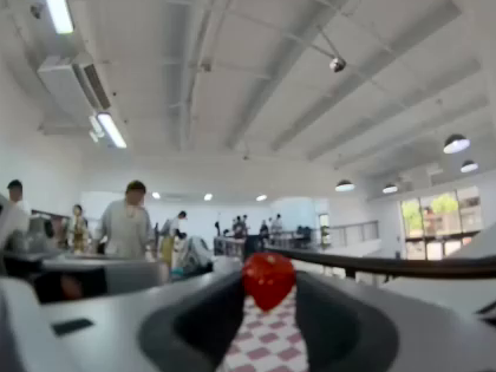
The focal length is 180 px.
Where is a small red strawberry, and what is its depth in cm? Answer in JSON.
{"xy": [268, 280], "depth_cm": 9.8}
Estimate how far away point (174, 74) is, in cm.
248.6
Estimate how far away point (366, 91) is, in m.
3.213
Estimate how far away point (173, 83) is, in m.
2.654
